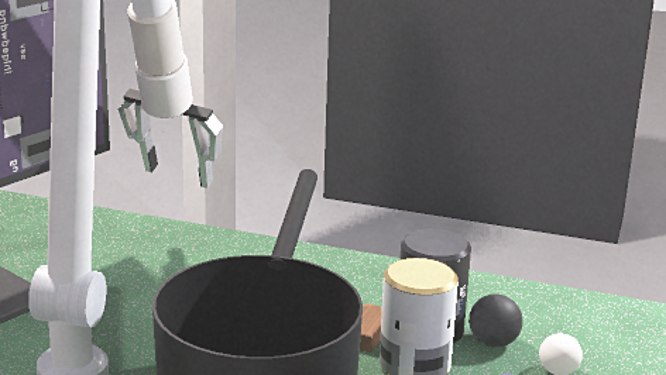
If I'm looking through this camera, how far away is the can located at x=418, y=320?
3.9 feet.
whats closer to the camera the surface at x=438, y=264 or the surface at x=34, y=210
The surface at x=438, y=264.
In three-dimensional space, how far apart are the can located at x=418, y=320 and the ball located at x=495, y=320?
0.4 feet.
I'd like to know which is nearer the camera: the surface at x=463, y=257 or the surface at x=337, y=265.
The surface at x=463, y=257.
What depth does the camera see the ball located at x=495, y=320 at?
4.1 feet.
Is the distance from the camera to the surface at x=185, y=17 greater than the distance to the surface at x=409, y=368? Reply YES or NO.
YES.
the depth at the surface at x=418, y=277?
3.9 feet.
